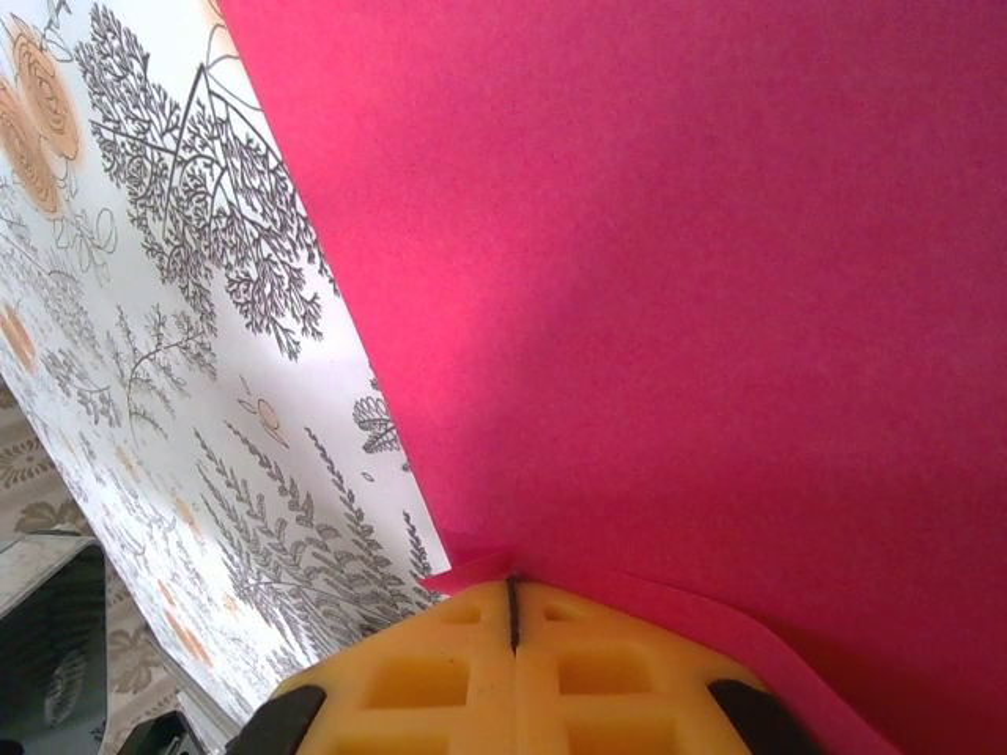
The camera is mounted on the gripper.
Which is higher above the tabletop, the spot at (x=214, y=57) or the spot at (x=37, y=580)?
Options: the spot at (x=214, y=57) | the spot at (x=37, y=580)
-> the spot at (x=37, y=580)
